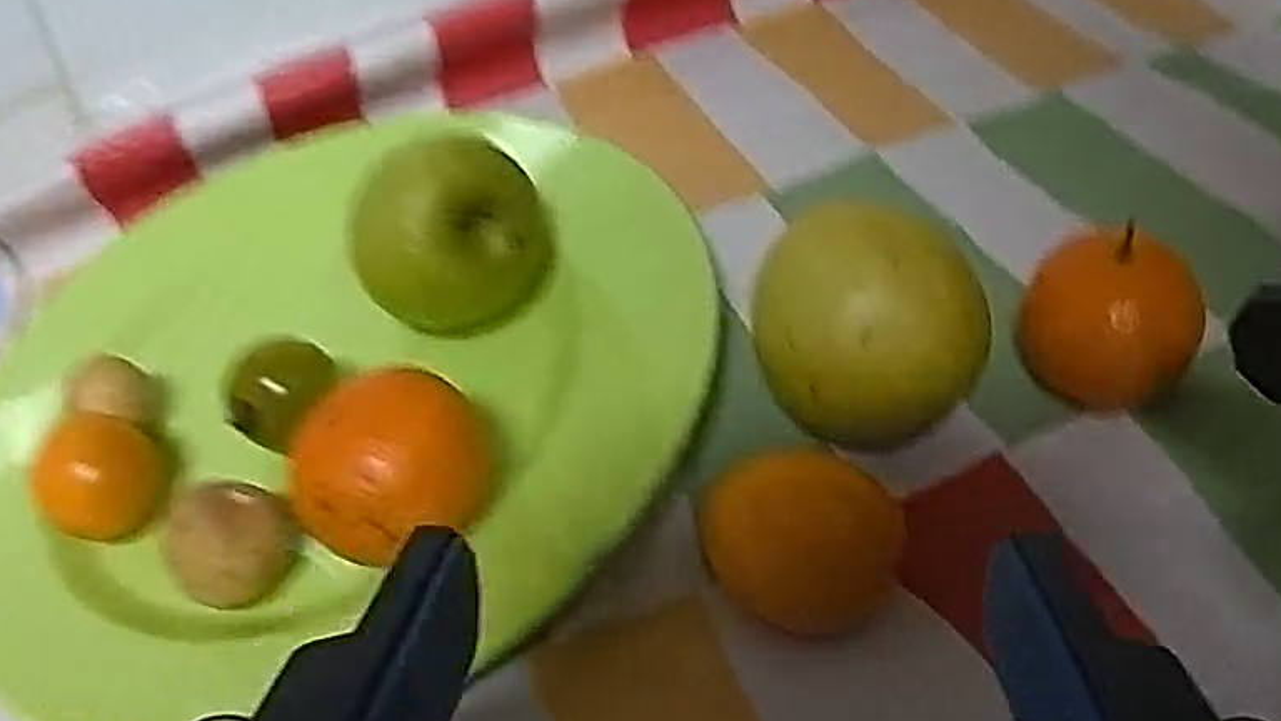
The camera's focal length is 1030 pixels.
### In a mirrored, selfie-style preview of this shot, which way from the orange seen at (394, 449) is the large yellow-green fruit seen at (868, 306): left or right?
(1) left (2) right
(1)

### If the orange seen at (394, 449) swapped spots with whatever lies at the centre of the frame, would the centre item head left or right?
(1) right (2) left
(2)

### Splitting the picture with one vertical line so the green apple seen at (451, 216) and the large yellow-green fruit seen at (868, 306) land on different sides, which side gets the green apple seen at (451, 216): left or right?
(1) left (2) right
(1)

